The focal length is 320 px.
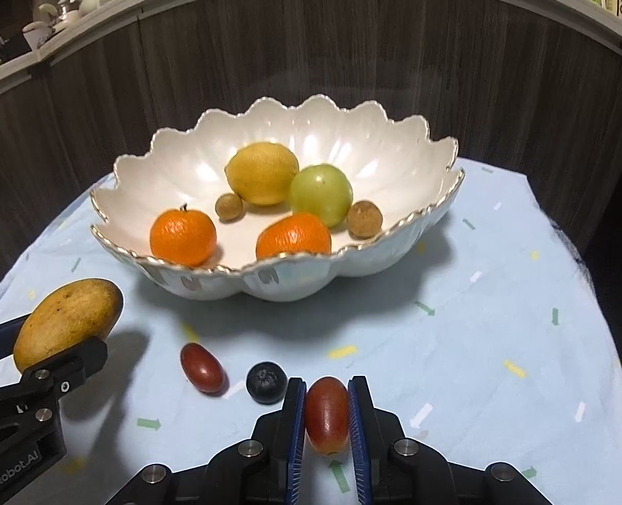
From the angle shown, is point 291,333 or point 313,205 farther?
point 313,205

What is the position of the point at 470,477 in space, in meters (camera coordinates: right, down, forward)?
(0.038, 0.052, 0.055)

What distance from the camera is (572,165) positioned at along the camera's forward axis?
473 millimetres

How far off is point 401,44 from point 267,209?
1.363ft

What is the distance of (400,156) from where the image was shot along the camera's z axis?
0.923ft

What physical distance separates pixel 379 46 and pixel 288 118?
0.277 meters

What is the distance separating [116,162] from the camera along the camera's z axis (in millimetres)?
244

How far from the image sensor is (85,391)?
14.9 centimetres

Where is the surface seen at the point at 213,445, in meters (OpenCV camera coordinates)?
(-0.048, 0.090, 0.128)

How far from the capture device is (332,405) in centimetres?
10.0

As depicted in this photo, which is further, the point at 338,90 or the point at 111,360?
the point at 338,90

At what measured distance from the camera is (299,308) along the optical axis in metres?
0.192

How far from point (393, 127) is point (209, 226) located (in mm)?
200

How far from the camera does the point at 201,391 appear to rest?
0.498 ft

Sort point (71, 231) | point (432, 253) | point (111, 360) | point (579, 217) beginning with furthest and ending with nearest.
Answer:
point (579, 217)
point (71, 231)
point (432, 253)
point (111, 360)

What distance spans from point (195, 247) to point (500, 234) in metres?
0.239

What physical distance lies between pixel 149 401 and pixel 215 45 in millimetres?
615

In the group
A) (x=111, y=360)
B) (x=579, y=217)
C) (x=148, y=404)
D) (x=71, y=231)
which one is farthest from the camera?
(x=579, y=217)

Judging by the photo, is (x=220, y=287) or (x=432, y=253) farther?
(x=432, y=253)

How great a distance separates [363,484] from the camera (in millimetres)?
60

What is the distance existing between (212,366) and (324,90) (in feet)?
1.754

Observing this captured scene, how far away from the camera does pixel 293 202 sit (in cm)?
23.8

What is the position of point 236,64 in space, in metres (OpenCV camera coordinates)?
(-0.143, -0.368, 0.530)
